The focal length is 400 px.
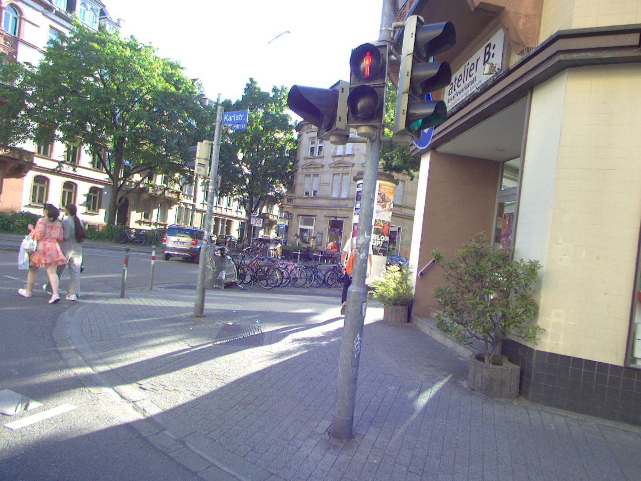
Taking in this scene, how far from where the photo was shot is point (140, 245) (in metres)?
26.8

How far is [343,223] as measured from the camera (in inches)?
1340

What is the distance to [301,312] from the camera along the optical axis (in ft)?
26.5

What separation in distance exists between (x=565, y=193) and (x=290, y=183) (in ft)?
141

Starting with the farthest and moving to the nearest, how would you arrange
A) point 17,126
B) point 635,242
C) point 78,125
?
point 17,126 → point 78,125 → point 635,242

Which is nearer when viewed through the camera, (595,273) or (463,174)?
(595,273)

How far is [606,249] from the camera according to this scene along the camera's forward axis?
3.74m

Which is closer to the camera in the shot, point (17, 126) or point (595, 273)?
point (595, 273)

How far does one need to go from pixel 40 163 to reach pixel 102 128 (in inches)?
547

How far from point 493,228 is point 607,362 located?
4.02 metres

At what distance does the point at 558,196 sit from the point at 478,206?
358cm

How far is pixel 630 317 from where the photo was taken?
3.63 m

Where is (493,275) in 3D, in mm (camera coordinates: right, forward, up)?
(1769, 4044, -349)

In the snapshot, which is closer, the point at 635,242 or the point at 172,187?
the point at 635,242

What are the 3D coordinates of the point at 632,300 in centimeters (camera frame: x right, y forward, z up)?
(289, 365, -54)

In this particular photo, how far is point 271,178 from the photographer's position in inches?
1782

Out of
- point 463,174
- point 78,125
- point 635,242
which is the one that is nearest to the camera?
point 635,242

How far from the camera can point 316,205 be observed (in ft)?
119

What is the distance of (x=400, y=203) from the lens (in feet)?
114

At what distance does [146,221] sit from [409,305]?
133ft

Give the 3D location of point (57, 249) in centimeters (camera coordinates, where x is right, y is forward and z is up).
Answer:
(-467, 701, -15)

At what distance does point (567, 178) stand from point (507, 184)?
3605mm

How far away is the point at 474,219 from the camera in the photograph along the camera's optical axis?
7414mm
